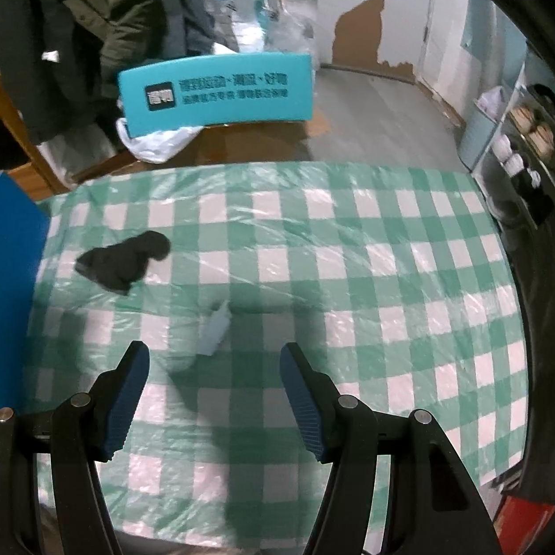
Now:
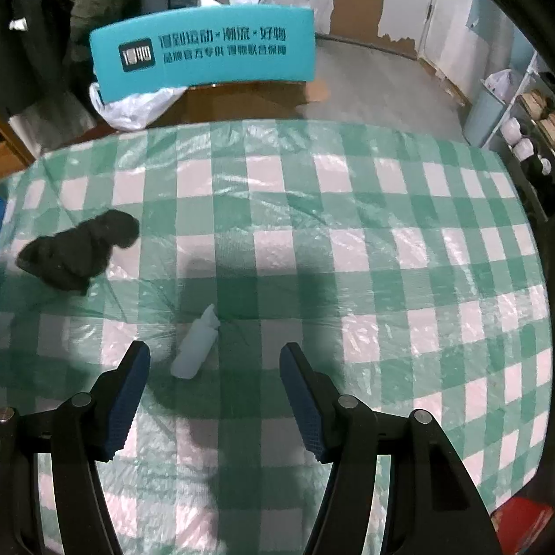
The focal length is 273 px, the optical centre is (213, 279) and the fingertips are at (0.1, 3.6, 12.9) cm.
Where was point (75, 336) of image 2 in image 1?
[117, 327]
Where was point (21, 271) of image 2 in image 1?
[75, 275]
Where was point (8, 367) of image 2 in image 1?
[56, 352]
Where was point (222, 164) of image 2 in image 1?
[234, 198]
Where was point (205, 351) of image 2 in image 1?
[220, 336]
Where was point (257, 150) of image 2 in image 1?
[261, 186]
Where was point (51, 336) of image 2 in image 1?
[96, 327]
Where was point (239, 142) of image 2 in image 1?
[247, 179]
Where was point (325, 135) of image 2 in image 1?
[314, 174]
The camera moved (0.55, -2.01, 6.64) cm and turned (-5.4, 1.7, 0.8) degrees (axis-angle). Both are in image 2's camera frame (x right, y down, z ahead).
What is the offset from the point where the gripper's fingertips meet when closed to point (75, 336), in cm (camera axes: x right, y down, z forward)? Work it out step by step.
In image 1: (117, 327)
Lens distortion: too large to triangulate
Depth by eye ~ 18.8 cm
Right of the camera ~ -10.7 cm
Down from the camera ~ 4.4 cm
Offset = (right, down, depth) - fingertips = (-10.7, 4.4, 18.8) - (0.1, 3.6, 12.9) = (-10.8, 0.8, 5.9) cm
Between the fingers? no
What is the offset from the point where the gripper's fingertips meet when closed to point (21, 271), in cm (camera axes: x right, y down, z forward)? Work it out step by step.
In image 1: (75, 275)
Lens distortion: too large to triangulate
Depth by eye ~ 19.9 cm
Right of the camera ~ -17.1 cm
Down from the camera ~ -0.7 cm
Offset = (right, down, depth) - fingertips = (-17.1, -0.7, 19.9) - (0.1, 3.6, 12.9) = (-17.2, -4.3, 7.0) cm
Between the fingers? no
